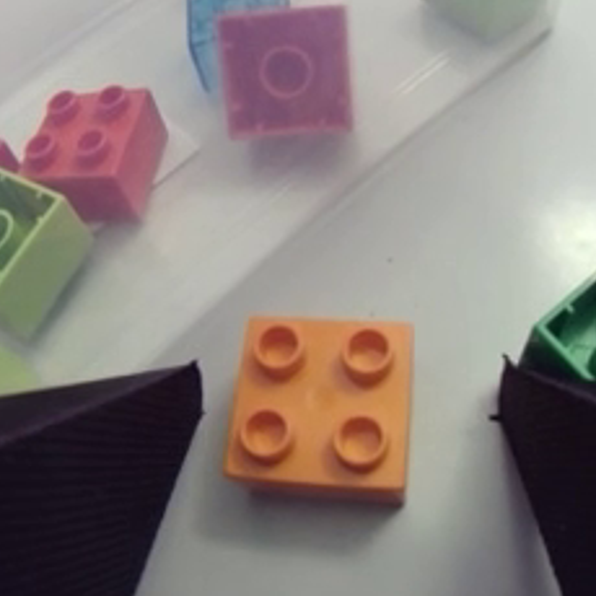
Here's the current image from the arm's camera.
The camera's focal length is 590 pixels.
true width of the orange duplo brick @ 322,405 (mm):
31
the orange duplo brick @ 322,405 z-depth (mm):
99
